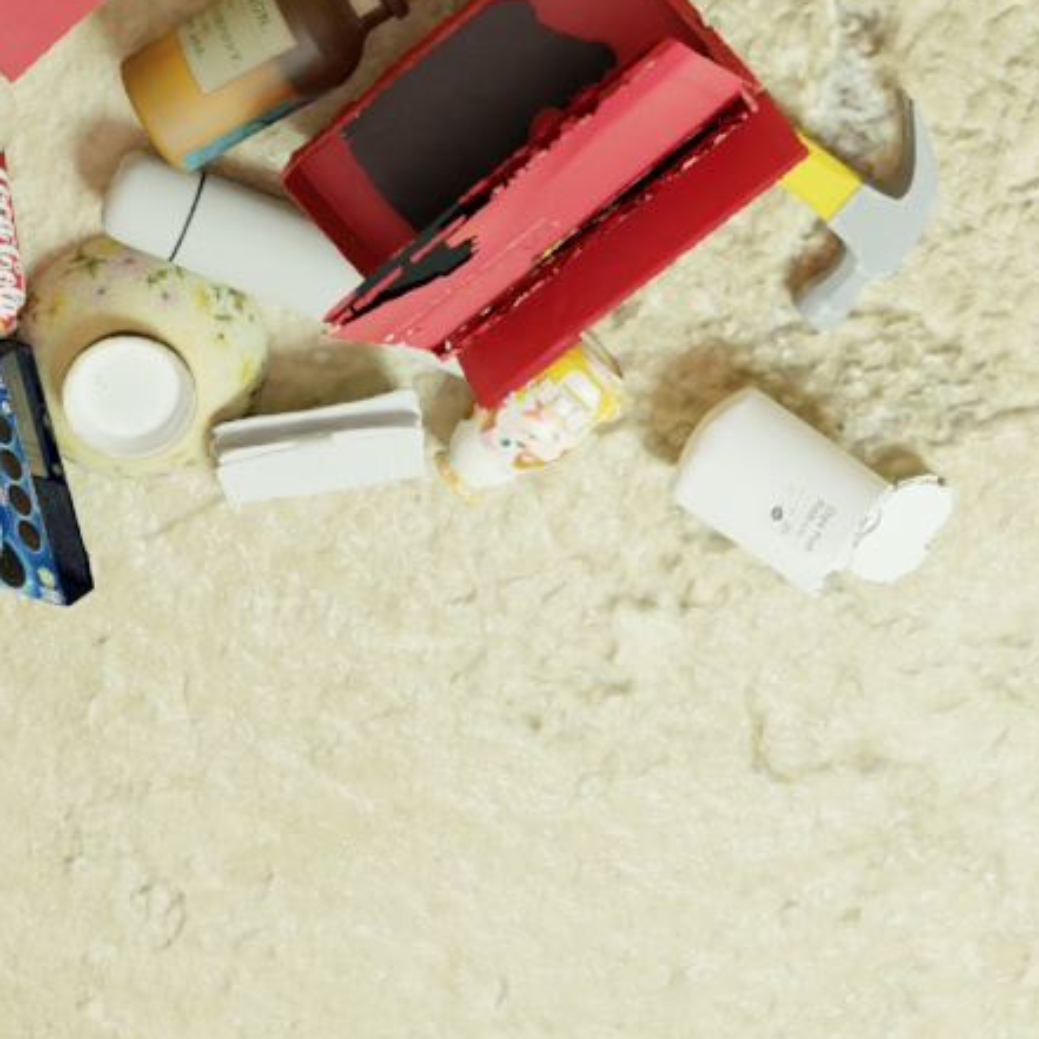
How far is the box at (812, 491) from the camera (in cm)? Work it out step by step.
Opposite edges: (685, 444), (925, 559)
Actual size ≈ 14.6 cm
Size in the image = √((925 − 685)² + (559 − 444)²) = 266 px
Focal length ≈ 2160 px
Distance = focal length × actual size ÷ size in the image = 2160 × 14.6 ÷ 266 = 118.6 cm
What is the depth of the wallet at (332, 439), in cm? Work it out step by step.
Opposite edges: (216, 469), (425, 431)
Actual size ≈ 11.6 cm
Size in the image = √((425 − 216)² + (469 − 431)²) = 212 px
Distance = focal length × actual size ÷ size in the image = 2160 × 11.6 ÷ 212 = 118.2 cm
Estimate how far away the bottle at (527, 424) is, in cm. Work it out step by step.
Opposite edges: (444, 478), (613, 376)
Actual size ≈ 10.7 cm
Size in the image = √((613 − 444)² + (478 − 376)²) = 197 px
Distance = focal length × actual size ÷ size in the image = 2160 × 10.7 ÷ 197 = 117.3 cm
